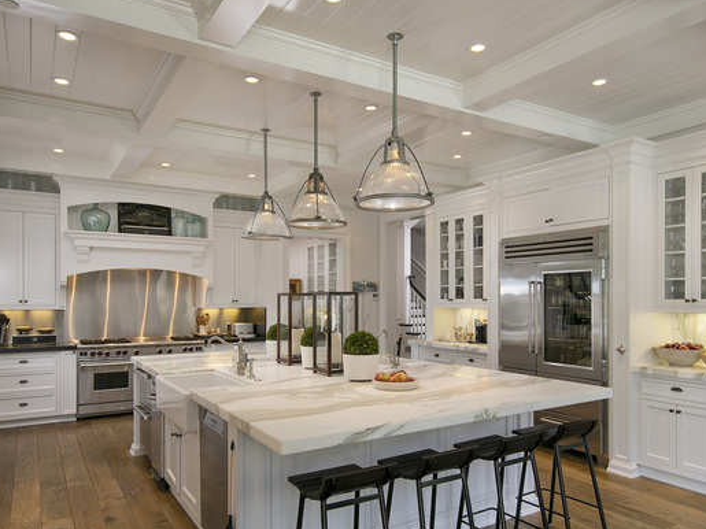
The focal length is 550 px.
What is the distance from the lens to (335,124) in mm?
5060

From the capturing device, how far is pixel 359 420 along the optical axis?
2336 mm

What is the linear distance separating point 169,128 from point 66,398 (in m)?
3.51

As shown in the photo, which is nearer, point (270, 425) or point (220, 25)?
point (270, 425)

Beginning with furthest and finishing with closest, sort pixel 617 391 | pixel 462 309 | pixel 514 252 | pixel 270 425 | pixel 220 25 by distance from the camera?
pixel 462 309
pixel 514 252
pixel 617 391
pixel 220 25
pixel 270 425

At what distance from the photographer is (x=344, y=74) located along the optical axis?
3531mm

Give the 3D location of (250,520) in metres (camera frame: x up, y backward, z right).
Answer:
(-1.20, -2.54, -0.48)

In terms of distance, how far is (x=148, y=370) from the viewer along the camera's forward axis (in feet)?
13.5

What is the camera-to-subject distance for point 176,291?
295 inches

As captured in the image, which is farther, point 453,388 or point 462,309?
point 462,309

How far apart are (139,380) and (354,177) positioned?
132 inches

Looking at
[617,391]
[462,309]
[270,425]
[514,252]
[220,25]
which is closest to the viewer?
[270,425]

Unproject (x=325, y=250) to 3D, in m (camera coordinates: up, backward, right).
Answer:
(0.23, -9.27, -0.45)

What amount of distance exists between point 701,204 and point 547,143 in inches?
52.9

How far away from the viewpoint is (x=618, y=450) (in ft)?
14.0

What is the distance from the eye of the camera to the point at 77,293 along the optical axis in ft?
22.6

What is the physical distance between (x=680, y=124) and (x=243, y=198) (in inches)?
209

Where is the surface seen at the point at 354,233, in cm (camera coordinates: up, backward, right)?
(46, -841, 3)

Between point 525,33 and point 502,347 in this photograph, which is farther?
point 502,347

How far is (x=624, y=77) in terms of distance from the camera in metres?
3.85

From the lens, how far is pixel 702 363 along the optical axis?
428cm

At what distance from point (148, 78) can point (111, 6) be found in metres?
1.22

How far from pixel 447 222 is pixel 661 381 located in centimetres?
289
